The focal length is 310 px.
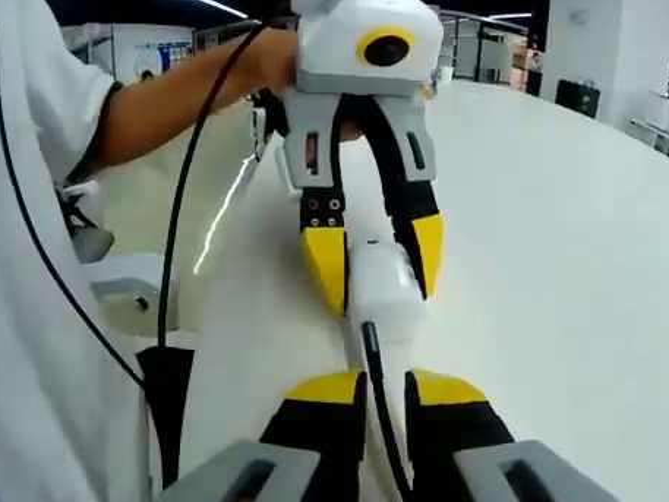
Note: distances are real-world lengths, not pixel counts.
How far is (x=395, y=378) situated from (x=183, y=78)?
11.22 inches

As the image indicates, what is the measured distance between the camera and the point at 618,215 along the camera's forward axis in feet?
0.84

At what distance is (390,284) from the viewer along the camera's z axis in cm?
16.0

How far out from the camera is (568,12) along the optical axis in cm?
167.5

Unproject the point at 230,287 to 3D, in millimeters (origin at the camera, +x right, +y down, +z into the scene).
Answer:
(-76, 27, 214)

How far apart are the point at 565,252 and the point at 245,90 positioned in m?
0.31

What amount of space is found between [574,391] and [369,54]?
21.3 centimetres

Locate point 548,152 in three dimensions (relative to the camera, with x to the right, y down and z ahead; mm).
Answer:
(379, -177, 437)

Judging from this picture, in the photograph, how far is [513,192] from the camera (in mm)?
310

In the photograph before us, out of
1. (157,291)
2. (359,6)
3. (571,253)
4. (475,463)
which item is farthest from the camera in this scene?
(157,291)

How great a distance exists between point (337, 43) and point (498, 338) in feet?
0.61

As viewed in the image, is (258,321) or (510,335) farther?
(258,321)

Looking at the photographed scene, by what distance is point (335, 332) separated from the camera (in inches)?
6.95

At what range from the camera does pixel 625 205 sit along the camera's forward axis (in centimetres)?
27.4

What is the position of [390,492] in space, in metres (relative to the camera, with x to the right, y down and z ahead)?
(0.018, 0.103, 0.100)

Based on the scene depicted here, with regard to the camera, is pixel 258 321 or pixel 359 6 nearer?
pixel 359 6

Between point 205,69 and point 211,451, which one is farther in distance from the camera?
point 205,69

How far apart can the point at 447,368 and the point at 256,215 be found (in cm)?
22.0

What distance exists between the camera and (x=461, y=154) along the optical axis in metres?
0.41

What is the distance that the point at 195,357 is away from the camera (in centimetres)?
16.4

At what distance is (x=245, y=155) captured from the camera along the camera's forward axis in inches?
114.27

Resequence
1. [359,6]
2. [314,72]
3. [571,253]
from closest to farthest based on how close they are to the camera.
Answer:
1. [359,6]
2. [314,72]
3. [571,253]

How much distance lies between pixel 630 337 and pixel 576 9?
3.47m
